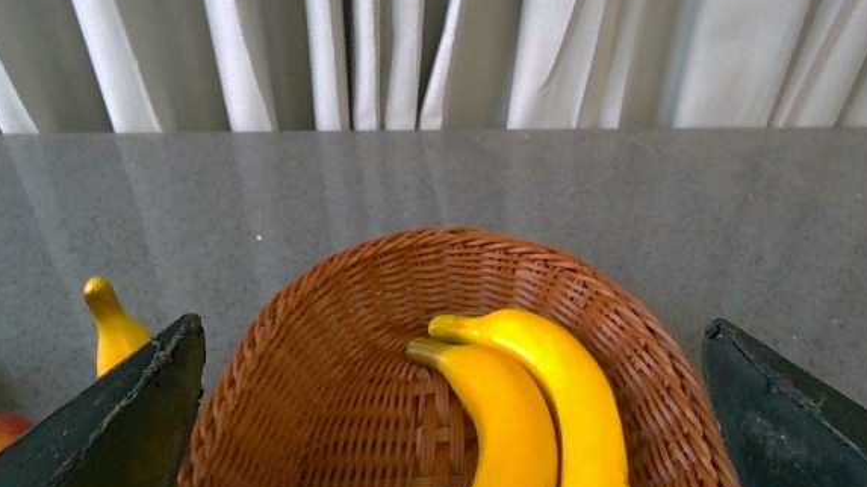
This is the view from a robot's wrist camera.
the basket seen at (313, 436) height off gripper centerline, wrist view ... Down 21 cm
sideways offset of the basket seen at (313, 436) from fingertips ... Left 6 cm
TCP to the basket seen at (313, 436) along tool axis ... 15 cm
